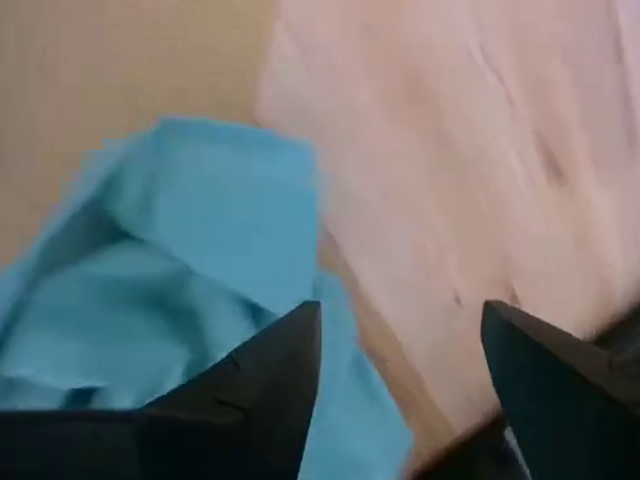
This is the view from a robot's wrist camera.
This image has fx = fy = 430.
What depth does the camera see the point at (68,202) at? -> 0.205 meters.
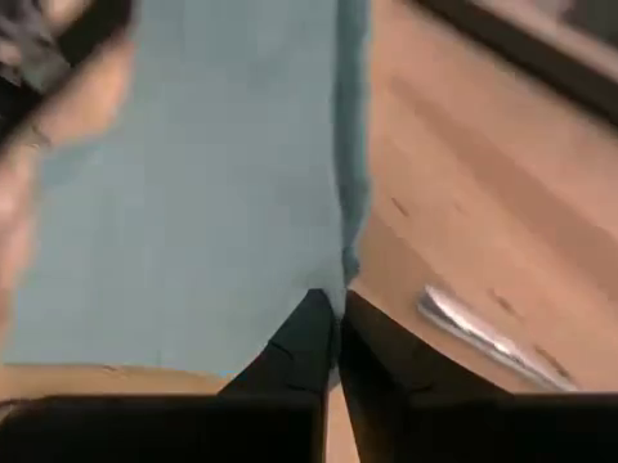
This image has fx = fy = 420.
What depth does the camera see the point at (516,190) at? -> 0.283 meters.
